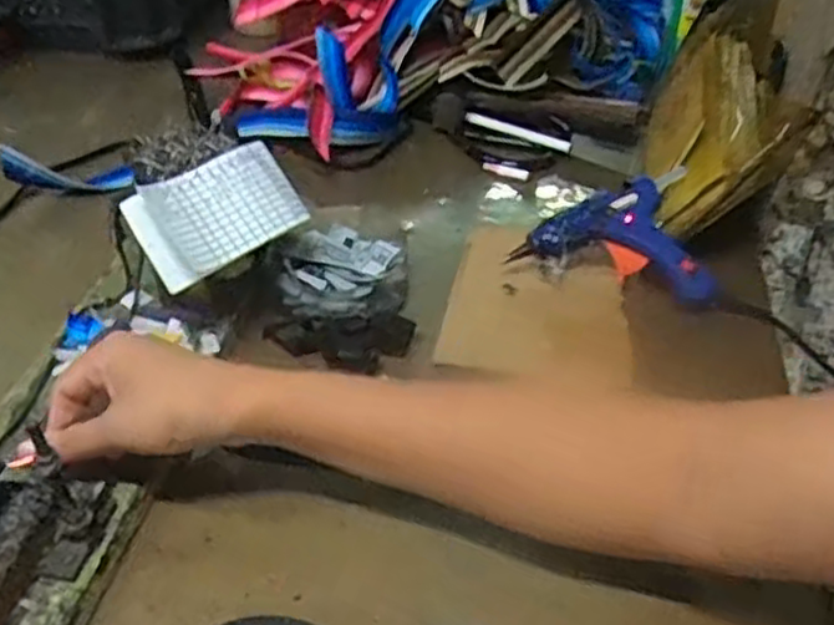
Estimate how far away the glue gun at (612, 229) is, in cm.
60.2
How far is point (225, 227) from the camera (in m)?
0.513
